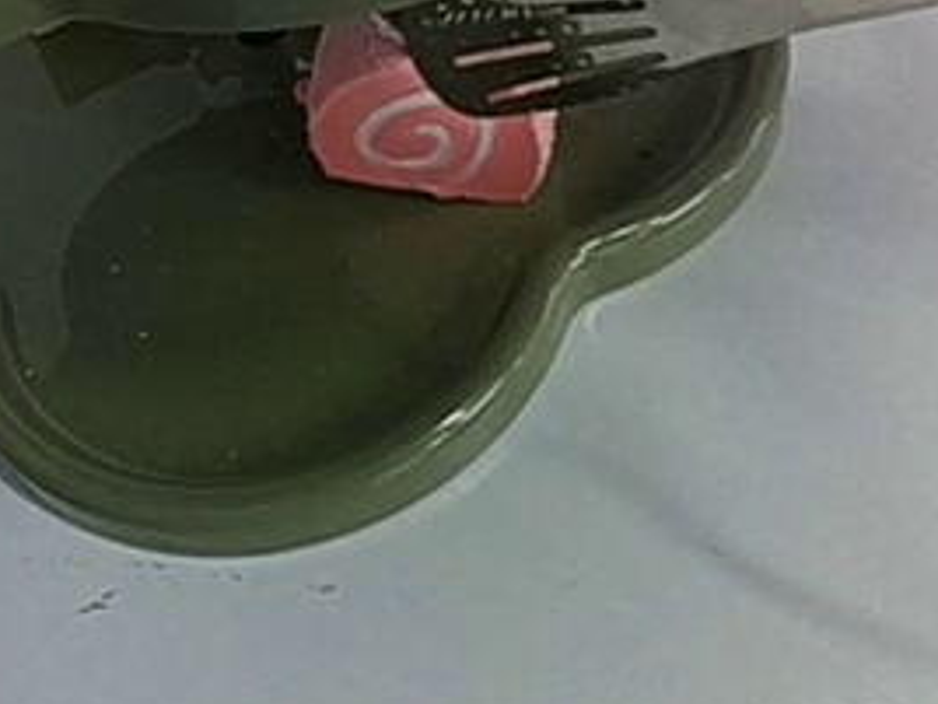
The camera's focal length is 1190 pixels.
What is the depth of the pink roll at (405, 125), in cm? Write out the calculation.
Physical size ≈ 6.2 cm
Opposite edges: (308, 72), (532, 195)
Size in pixels = √((532 - 308)² + (195 - 72)²) = 256 px
Distance from the camera = focal length × physical size / size in pixels = 1190 × 6.2 / 256 = 28.8 cm
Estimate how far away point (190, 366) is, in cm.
28.2
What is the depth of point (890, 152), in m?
0.30
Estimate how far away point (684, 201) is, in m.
0.29
